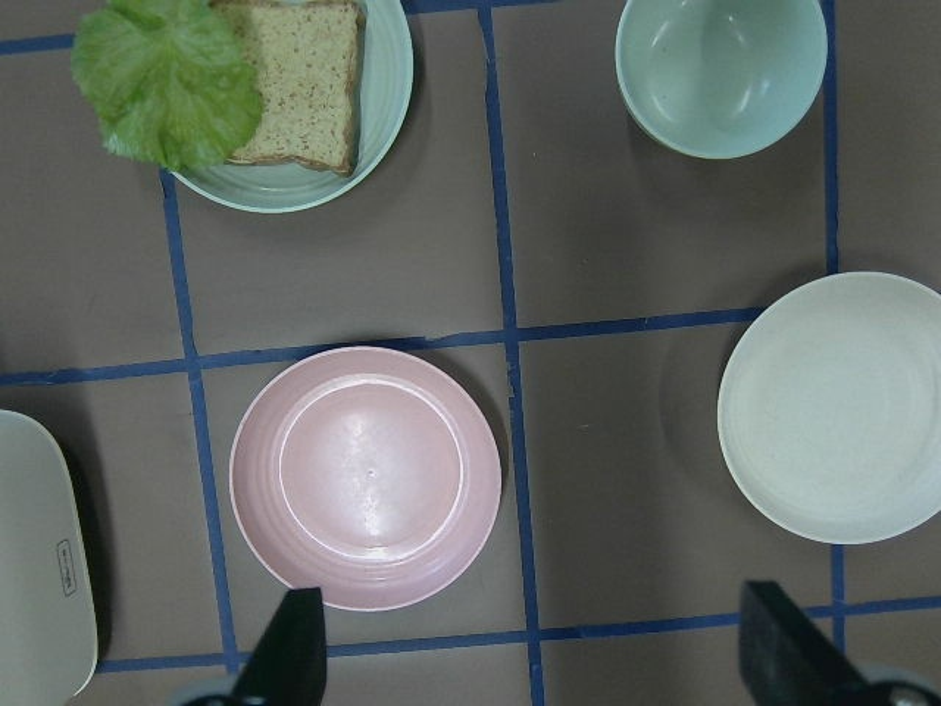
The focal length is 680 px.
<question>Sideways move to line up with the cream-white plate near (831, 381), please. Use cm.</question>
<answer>25.8 cm to the right</answer>
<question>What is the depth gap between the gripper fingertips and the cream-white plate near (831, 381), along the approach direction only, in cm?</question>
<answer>about 35.6 cm</answer>
